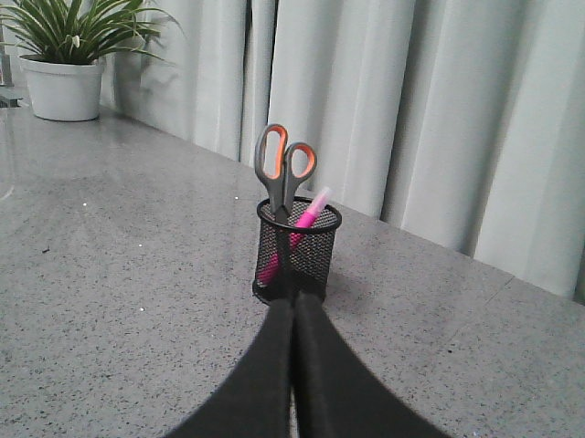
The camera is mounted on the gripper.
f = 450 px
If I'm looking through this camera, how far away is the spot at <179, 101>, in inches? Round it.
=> 40 in
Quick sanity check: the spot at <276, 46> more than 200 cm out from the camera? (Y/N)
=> N
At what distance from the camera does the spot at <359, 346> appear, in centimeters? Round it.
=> 42 cm
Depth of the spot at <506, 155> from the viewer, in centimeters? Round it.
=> 59 cm
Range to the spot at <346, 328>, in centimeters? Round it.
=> 45 cm
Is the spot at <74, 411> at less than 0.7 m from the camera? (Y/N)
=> Y
